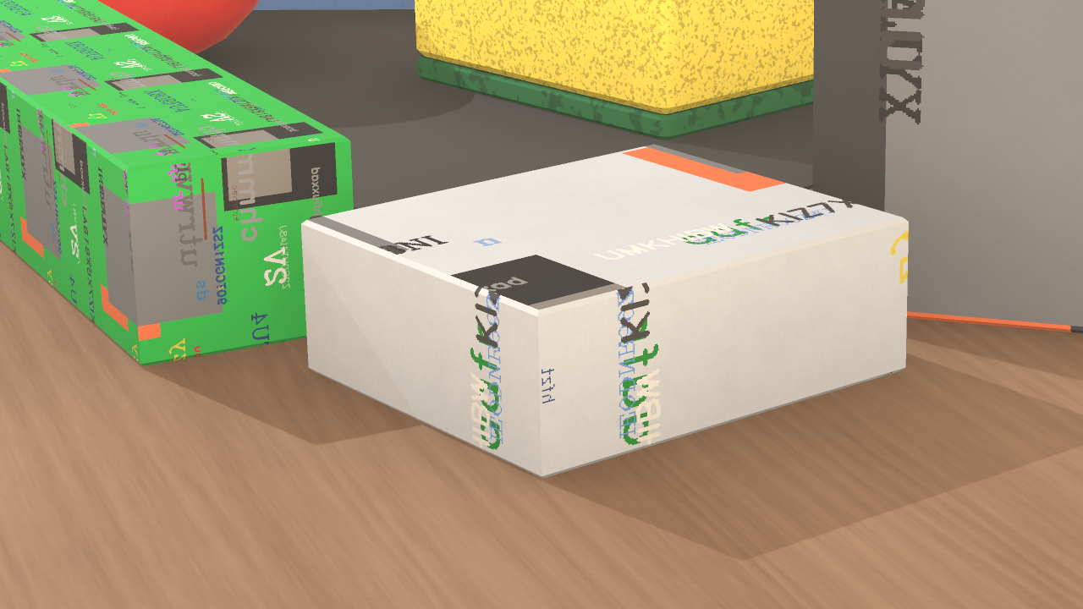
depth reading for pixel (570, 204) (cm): 48.5
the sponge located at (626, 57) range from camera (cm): 64.2
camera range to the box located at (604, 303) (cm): 43.3
